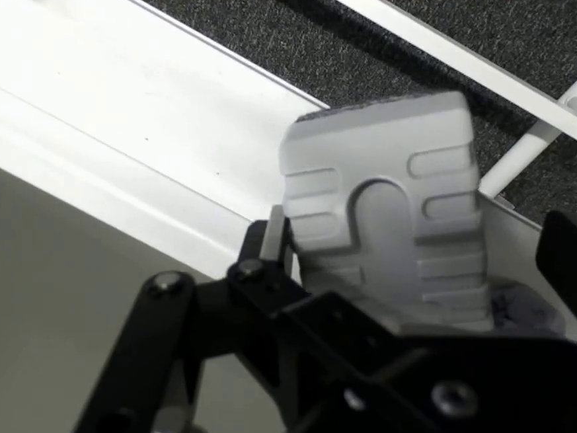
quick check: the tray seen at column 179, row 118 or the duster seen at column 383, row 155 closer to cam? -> duster
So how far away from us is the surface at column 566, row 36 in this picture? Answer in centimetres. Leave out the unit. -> 70.2
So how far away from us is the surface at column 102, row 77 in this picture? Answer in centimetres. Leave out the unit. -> 19.3
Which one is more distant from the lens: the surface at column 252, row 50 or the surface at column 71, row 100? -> surface at column 252, row 50
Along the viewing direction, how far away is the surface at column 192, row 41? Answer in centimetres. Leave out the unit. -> 18.3
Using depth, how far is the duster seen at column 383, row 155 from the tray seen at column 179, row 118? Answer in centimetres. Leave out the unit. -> 9.7
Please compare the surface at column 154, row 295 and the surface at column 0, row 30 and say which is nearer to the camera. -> surface at column 154, row 295
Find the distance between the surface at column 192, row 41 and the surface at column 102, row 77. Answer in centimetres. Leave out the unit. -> 4.2
